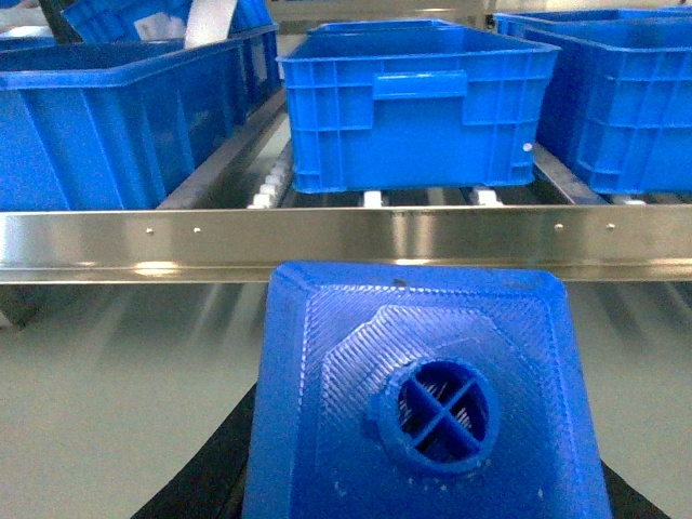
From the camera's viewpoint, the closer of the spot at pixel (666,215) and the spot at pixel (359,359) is the spot at pixel (359,359).
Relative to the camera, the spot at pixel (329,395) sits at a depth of sixty-three millimetres.
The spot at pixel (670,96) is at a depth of four hundred seventy millimetres.
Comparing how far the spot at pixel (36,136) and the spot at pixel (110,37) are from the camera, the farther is the spot at pixel (110,37).
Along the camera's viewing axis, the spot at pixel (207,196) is five hundred forty-seven millimetres out.
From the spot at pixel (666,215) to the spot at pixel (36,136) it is six hundred eighty-four millimetres.
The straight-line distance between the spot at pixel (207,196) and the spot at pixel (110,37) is six hundred four millimetres.
